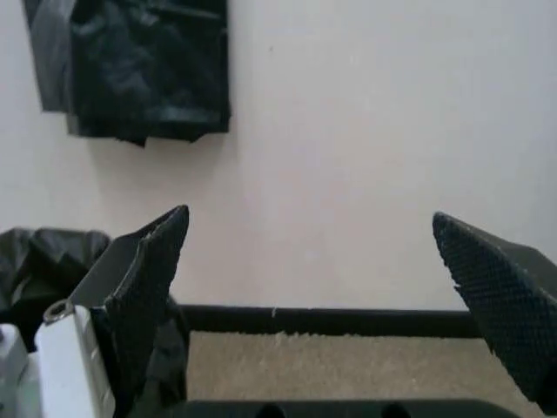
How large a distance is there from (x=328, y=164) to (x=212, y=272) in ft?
0.97

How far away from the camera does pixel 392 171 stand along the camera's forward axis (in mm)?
509

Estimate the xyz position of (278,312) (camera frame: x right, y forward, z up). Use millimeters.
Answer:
(8, 623, -169)

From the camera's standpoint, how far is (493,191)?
514mm

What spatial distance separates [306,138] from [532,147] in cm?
39.3

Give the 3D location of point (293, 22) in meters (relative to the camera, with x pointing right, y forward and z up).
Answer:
(0.029, 0.437, 0.219)

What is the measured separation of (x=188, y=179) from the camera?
0.54 metres

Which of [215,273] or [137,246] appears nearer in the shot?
[137,246]

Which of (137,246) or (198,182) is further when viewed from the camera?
(198,182)

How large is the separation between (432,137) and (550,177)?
22.8 cm

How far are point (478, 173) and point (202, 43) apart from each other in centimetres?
50.3

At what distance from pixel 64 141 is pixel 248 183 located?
344 mm

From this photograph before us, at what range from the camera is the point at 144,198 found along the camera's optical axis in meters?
0.55

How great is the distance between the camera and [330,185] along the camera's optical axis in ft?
1.72

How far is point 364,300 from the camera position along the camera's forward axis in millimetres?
606

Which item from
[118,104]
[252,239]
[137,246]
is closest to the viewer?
[137,246]

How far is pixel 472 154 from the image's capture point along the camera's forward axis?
0.49 m

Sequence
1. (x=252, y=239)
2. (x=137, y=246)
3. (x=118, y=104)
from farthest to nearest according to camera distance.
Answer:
(x=252, y=239) → (x=118, y=104) → (x=137, y=246)

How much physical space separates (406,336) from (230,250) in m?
0.42

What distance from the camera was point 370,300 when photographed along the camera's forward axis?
606 millimetres

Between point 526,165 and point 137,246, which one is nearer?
point 137,246

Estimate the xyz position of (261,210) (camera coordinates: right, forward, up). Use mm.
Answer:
(-27, 545, 0)

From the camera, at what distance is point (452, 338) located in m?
0.63
